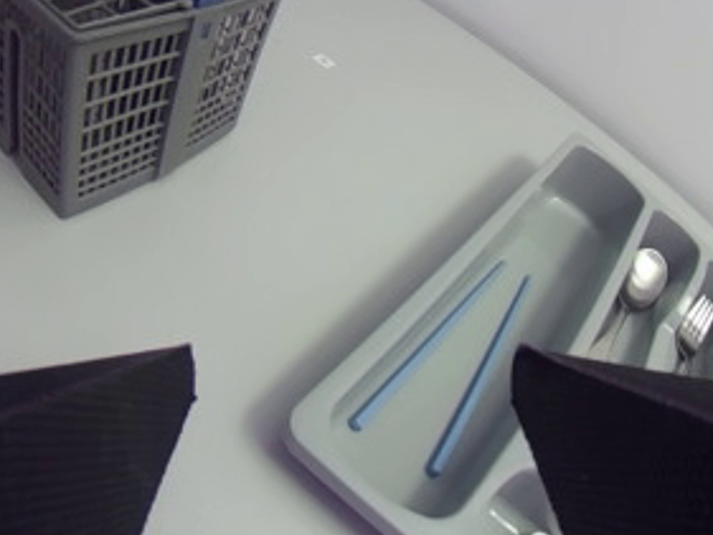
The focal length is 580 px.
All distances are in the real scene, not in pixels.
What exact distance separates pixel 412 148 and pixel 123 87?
9.99 inches

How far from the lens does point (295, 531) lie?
233 mm

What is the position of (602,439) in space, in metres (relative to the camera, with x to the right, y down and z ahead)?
(0.035, 0.025, 0.075)

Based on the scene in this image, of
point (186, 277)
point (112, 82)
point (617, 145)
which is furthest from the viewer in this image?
point (617, 145)

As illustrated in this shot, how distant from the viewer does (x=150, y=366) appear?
0.09 meters

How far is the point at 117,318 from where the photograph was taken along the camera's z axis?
0.865 ft

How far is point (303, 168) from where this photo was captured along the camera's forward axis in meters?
0.38

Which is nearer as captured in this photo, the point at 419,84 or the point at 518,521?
the point at 518,521

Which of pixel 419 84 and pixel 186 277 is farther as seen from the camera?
pixel 419 84

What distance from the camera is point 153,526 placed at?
0.21 metres

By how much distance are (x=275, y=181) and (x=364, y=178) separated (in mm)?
68

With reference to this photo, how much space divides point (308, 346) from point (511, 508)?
134mm

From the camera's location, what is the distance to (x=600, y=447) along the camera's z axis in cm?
7.5

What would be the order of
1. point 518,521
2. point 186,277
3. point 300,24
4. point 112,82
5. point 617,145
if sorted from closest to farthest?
1. point 112,82
2. point 518,521
3. point 186,277
4. point 300,24
5. point 617,145

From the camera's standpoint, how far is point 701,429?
5.4 cm

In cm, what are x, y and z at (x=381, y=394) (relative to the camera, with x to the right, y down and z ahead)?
(1.3, 6.5, 28.9)

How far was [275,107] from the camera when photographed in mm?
414

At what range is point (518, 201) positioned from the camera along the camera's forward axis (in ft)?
1.17

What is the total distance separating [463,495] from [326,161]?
0.24 m

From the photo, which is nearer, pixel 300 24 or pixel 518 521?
pixel 518 521

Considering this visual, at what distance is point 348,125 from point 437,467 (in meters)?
0.27

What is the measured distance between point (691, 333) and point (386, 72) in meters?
0.36

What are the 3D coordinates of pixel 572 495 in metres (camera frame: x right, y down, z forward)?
(0.034, 0.037, 0.083)
